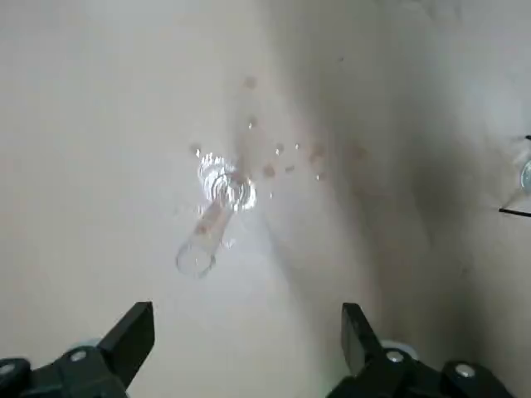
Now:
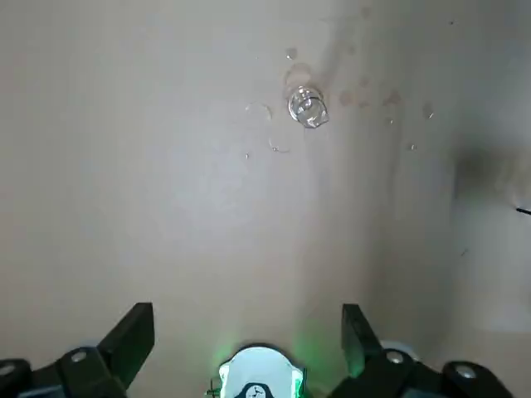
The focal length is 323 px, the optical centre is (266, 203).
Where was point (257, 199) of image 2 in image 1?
[225, 296]
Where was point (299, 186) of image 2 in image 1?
[262, 270]
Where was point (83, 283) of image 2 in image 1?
out of view
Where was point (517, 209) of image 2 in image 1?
[499, 210]
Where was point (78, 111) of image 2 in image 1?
[19, 276]
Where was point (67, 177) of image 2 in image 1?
[35, 340]
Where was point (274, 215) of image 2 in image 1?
[249, 306]
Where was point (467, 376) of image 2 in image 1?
on the gripper
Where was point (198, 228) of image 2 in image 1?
[180, 343]
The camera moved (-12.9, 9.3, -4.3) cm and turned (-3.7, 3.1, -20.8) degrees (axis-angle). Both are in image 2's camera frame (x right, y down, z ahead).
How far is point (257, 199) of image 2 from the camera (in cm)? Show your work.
Match in image 1: (225, 296)
Lens distortion: small
Corrected for the turn = (225, 296) rotated by (3.7, -3.1, 20.8) degrees = (182, 252)
Parallax in x = 182 - 257 = -75 px
Pixels from centre = 182 - 266 = -84 px
Depth = (focal length × move right - pixels from centre × move ahead) / parallax = (323 × (-12.9) - (-84) × (-4.3)) / (-75) = (-4166.7 - 361.2) / (-75) = -4527.9 / (-75) = 60.4 cm
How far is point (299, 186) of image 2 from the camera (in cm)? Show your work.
Match in image 1: (262, 270)
Lens distortion: small
Corrected for the turn = (262, 270) rotated by (3.7, -3.1, 20.8) degrees = (225, 240)
Parallax in x = 225 - 299 = -74 px
Pixels from centre = 225 - 266 = -41 px
Depth = (focal length × move right - pixels from centre × move ahead) / parallax = (323 × (-12.9) - (-41) × (-4.3)) / (-74) = (-4166.7 - 176.3) / (-74) = -4343 / (-74) = 58.7 cm
